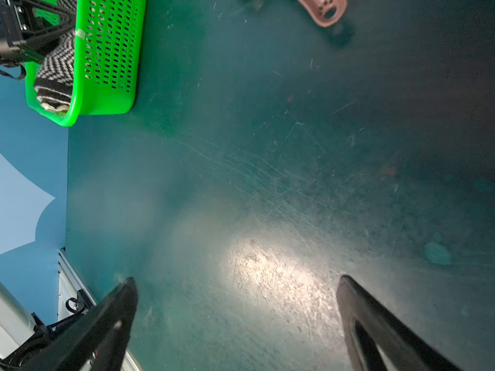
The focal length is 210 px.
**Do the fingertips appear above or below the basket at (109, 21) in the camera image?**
In the camera image, the fingertips are below the basket at (109, 21).

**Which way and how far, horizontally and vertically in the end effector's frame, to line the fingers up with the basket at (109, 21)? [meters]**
It's 0.172 meters left and 0.141 meters up.

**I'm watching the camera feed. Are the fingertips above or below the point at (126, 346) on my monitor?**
In the shot, the fingertips are above the point at (126, 346).

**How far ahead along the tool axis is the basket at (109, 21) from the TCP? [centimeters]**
28.3 centimeters.

